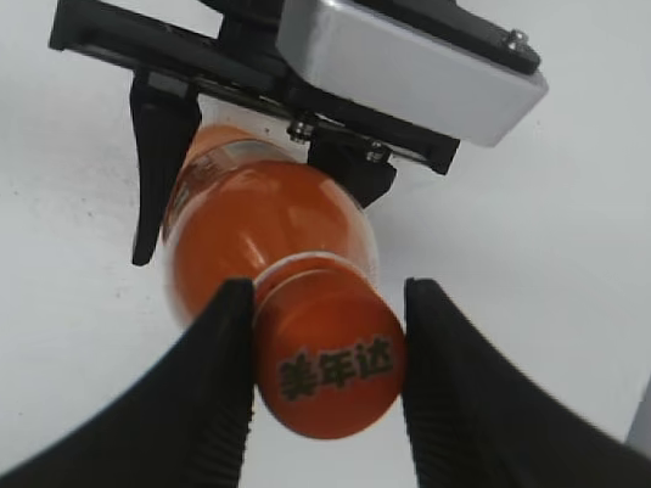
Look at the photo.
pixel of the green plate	No green plate in this image.
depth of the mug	Mug not visible.
